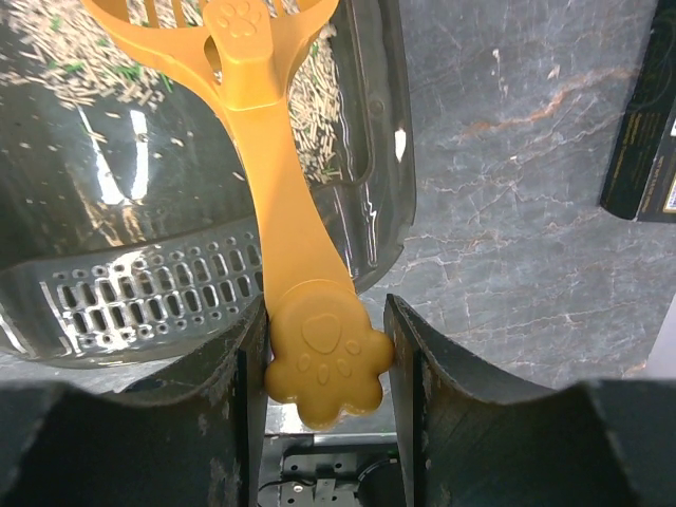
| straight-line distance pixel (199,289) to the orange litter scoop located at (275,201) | 129 millimetres |
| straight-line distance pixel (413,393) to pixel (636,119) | 316 millimetres |
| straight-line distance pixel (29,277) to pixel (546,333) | 391 millimetres |
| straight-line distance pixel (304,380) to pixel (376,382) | 21 millimetres |
